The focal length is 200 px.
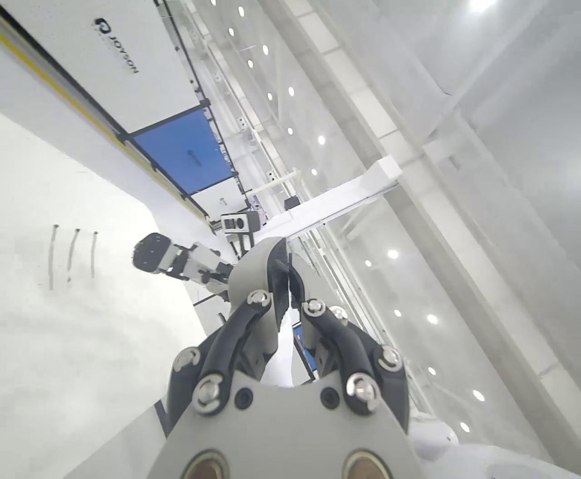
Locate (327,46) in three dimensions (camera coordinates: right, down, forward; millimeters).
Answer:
(744, -3205, 3323)

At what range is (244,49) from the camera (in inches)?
182.46

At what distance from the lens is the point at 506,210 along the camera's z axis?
7.687 ft

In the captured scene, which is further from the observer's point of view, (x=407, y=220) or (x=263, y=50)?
(x=263, y=50)

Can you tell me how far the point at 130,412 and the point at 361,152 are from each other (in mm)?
4032

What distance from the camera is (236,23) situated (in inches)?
180.90

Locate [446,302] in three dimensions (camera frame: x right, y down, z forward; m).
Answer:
(2.620, 0.983, 3.232)

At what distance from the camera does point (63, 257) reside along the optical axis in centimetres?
34.0

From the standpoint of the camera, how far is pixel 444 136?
8.694 feet

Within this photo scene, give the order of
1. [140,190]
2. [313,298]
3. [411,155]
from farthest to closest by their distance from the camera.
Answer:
[411,155]
[140,190]
[313,298]

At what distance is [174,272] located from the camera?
0.293 m

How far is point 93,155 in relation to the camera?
50.74 inches

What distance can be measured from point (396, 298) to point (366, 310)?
92.9 cm

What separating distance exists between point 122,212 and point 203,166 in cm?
191.8

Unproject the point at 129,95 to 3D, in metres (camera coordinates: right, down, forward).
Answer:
(-1.083, -1.032, 1.425)

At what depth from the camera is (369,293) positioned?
485.9 cm

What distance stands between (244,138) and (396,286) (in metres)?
4.629

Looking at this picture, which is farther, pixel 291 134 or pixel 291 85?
pixel 291 134

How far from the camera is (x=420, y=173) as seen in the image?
9.563 ft

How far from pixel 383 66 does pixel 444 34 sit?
821 mm

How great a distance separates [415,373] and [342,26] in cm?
659.1

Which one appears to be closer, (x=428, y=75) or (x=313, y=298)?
(x=313, y=298)

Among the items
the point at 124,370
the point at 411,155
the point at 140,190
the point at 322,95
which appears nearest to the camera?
the point at 124,370
